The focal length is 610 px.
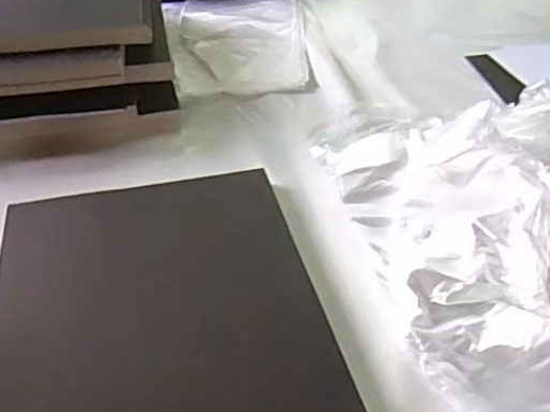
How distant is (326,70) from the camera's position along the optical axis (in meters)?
1.184

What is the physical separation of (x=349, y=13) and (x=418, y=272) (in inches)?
33.59

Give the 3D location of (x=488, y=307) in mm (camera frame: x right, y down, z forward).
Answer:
(244, 115, 738)

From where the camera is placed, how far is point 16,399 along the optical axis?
2.055 ft

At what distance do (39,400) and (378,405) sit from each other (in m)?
0.351

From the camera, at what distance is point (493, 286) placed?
2.457ft

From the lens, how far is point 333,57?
122.3 cm

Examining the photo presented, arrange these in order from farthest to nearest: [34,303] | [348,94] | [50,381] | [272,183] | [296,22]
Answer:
[296,22]
[348,94]
[272,183]
[34,303]
[50,381]

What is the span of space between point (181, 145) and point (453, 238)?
1.541 feet

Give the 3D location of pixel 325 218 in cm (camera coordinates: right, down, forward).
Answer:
(6.7, 1.6, 84.5)

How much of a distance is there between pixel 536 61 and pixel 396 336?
0.930 m

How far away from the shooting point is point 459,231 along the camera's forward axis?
0.789 meters

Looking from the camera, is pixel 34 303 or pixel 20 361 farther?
pixel 34 303

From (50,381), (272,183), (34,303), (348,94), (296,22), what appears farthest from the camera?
(296,22)

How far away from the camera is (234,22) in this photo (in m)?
1.362

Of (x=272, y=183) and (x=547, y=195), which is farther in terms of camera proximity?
(x=272, y=183)

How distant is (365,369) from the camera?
0.678 m

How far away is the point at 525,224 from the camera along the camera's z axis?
755 millimetres

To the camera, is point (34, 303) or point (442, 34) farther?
point (442, 34)

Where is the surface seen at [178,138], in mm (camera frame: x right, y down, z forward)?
(-167, -117, 1030)

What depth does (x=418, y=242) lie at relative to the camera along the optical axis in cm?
80.6

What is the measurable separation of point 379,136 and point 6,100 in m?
0.616

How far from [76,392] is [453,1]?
4.146ft
